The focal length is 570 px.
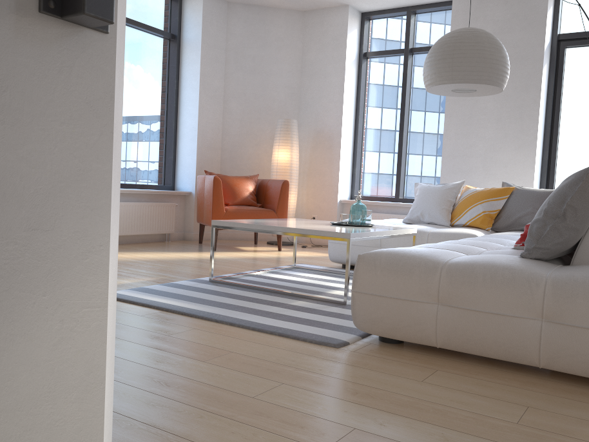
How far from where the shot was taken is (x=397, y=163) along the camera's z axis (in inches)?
280

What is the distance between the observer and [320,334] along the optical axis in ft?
8.82

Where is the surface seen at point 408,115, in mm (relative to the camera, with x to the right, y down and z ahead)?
(1421, -1316, 7148)

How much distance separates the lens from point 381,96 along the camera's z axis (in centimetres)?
735

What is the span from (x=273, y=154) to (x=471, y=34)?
11.5ft

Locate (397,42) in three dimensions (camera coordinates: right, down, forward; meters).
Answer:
(1.30, -2.25, 7.22)

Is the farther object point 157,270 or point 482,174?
point 482,174

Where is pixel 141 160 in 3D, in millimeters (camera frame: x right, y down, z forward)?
(-1822, -725, 6822)

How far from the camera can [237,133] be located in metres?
7.34

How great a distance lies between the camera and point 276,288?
152 inches

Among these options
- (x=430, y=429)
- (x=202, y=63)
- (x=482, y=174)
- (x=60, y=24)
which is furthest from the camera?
(x=202, y=63)

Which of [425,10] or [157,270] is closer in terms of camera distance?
[157,270]

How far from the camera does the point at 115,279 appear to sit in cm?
106

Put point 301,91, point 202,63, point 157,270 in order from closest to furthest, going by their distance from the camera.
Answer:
point 157,270
point 202,63
point 301,91

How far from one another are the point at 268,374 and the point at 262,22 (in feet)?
19.9

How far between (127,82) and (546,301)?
5583mm

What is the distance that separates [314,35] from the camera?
24.1ft

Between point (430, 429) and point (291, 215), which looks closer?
point (430, 429)

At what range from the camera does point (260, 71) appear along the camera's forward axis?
7.35m

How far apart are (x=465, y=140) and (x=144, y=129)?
372 cm

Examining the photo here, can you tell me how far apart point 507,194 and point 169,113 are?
415 centimetres

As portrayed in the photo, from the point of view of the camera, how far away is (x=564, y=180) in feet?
8.25

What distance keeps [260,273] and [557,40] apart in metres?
4.18
